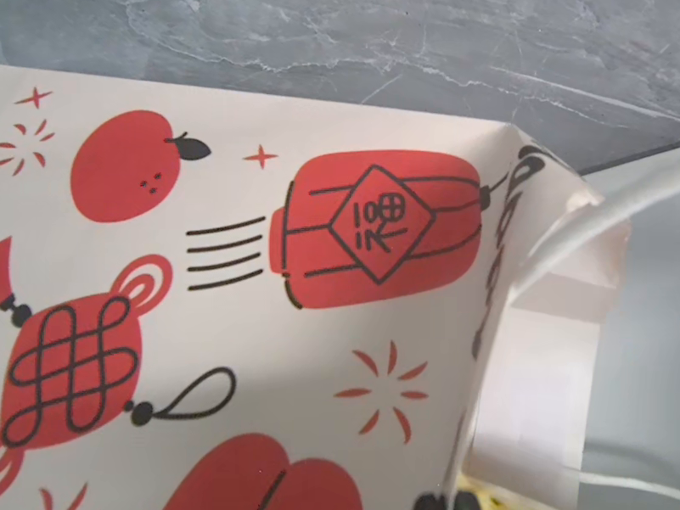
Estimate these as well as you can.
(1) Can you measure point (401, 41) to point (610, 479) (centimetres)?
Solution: About 28.5 centimetres
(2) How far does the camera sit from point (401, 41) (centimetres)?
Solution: About 38.7 centimetres
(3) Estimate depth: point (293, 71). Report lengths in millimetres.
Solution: About 375 millimetres
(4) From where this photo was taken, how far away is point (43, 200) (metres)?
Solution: About 0.285 metres
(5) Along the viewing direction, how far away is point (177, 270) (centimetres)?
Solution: About 23.9 centimetres
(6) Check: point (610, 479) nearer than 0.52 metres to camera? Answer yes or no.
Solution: Yes
